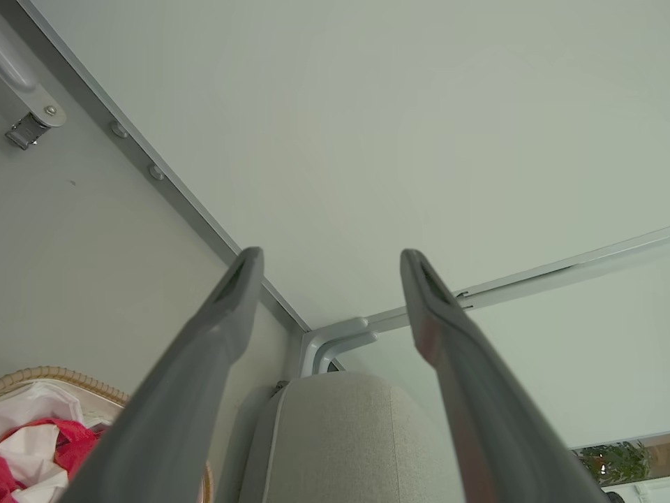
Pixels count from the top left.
Please report the distance between the lens and pixel (x=49, y=468).
(1) 314 millimetres
(2) 532 millimetres

1

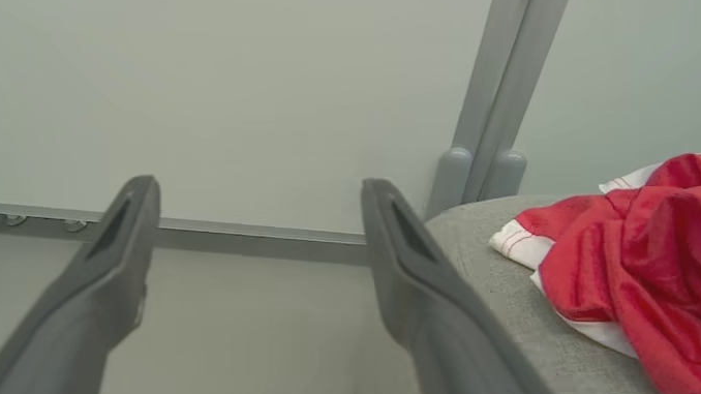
Please report the distance between the lens and pixel (x=296, y=314).
(1) 1374 millimetres
(2) 2592 millimetres
(3) 728 millimetres

3

